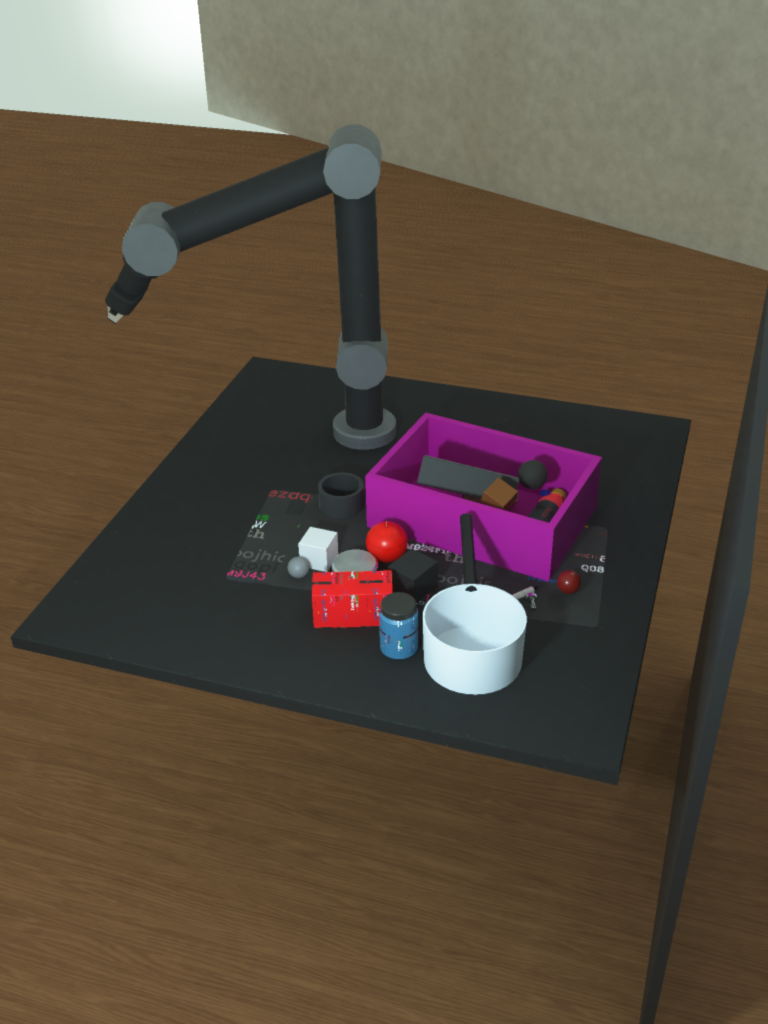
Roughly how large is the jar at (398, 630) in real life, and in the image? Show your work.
Physical span ≈ 11.2 cm
Edges: (398, 592), (398, 658)
Span in pixels = 658 - 592 = 66 px
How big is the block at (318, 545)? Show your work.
Physical span ≈ 7.5 cm
Edges: (314, 568), (322, 529)
Span in pixels = sqrt((322 - 314)^2 + (568 - 529)^2) = 40 px
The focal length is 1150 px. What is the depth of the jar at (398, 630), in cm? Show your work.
Depth = focal length * physical span / span in pixels = 1150 * 11.2 / 66 = 195.2 cm
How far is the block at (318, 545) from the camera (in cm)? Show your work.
Depth = focal length * physical span / span in pixels = 1150 * 7.5 / 40 = 215.6 cm
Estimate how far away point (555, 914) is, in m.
2.41
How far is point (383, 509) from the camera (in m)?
2.20
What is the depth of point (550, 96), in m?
5.35
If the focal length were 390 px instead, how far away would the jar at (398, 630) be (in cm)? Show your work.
Depth = focal length * physical span / span in pixels = 390 * 11.2 / 66 = 66.2 cm
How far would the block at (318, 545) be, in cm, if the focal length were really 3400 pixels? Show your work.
Depth = focal length * physical span / span in pixels = 3400 * 7.5 / 40 = 637.5 cm
